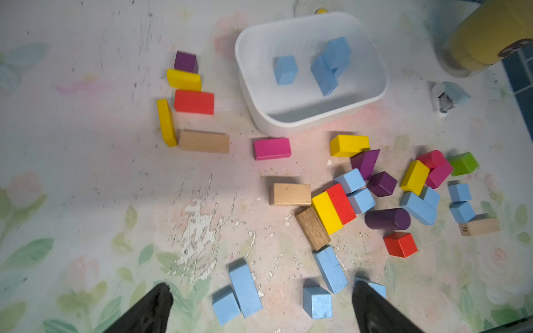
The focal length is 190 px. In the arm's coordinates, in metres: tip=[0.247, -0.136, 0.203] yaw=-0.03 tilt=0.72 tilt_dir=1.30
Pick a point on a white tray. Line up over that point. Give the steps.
White tray: at (287, 109)
Going straight down, the gripper lands at: (234, 244)
Error right in the image ≈ 0.089 m
Error up in the image ≈ 0.215 m
Image right, in the arm's axes = (cos(yaw), sin(yaw)) = (cos(-0.03), sin(-0.03)) = (1.000, -0.030)
Image up, in the arm's axes = (-sin(yaw), cos(yaw)) = (0.030, 1.000)
Move = error right · image right + error up · image up = 0.089 · (1.000, -0.030) + 0.215 · (0.030, 1.000) = (0.095, 0.212) m
New position = tip + move = (0.247, -0.136) + (0.095, 0.212) = (0.342, 0.076) m
Distance to move = √(0.095² + 0.212²) = 0.232 m
Lined up before moving (within 0.02 m)? 0.232 ≥ 0.02, so no
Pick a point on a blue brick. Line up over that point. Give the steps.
Blue brick: at (332, 272)
Going straight down, the gripper lands at: (234, 244)
Error right in the image ≈ 0.145 m
Error up in the image ≈ -0.040 m
Image right, in the arm's axes = (cos(yaw), sin(yaw)) = (cos(-0.03), sin(-0.03)) = (1.000, -0.030)
Image up, in the arm's axes = (-sin(yaw), cos(yaw)) = (0.030, 1.000)
Move = error right · image right + error up · image up = 0.145 · (1.000, -0.030) + (-0.040) · (0.030, 1.000) = (0.144, -0.044) m
New position = tip + move = (0.247, -0.136) + (0.144, -0.044) = (0.391, -0.180) m
Distance to move = √(0.144² + (-0.044)²) = 0.151 m
Lined up before moving (within 0.02 m)? 0.151 ≥ 0.02, so no
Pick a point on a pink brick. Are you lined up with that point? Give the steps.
Pink brick: at (273, 148)
Going straight down, the gripper lands at: (234, 244)
Error right in the image ≈ 0.057 m
Error up in the image ≈ 0.138 m
Image right, in the arm's axes = (cos(yaw), sin(yaw)) = (cos(-0.03), sin(-0.03)) = (1.000, -0.030)
Image up, in the arm's axes = (-sin(yaw), cos(yaw)) = (0.030, 1.000)
Move = error right · image right + error up · image up = 0.057 · (1.000, -0.030) + 0.138 · (0.030, 1.000) = (0.061, 0.136) m
New position = tip + move = (0.247, -0.136) + (0.061, 0.136) = (0.308, 0.000) m
Distance to move = √(0.061² + 0.136²) = 0.149 m
Lined up (within 0.02 m)? 0.149 ≥ 0.02, so no
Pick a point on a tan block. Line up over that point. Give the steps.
Tan block: at (287, 194)
Going straight down, the gripper lands at: (234, 244)
Error right in the image ≈ 0.074 m
Error up in the image ≈ 0.066 m
Image right, in the arm's axes = (cos(yaw), sin(yaw)) = (cos(-0.03), sin(-0.03)) = (1.000, -0.030)
Image up, in the arm's axes = (-sin(yaw), cos(yaw)) = (0.030, 1.000)
Move = error right · image right + error up · image up = 0.074 · (1.000, -0.030) + 0.066 · (0.030, 1.000) = (0.076, 0.064) m
New position = tip + move = (0.247, -0.136) + (0.076, 0.064) = (0.323, -0.072) m
Distance to move = √(0.076² + 0.064²) = 0.099 m
Lined up before moving (within 0.02 m)? 0.099 ≥ 0.02, so no
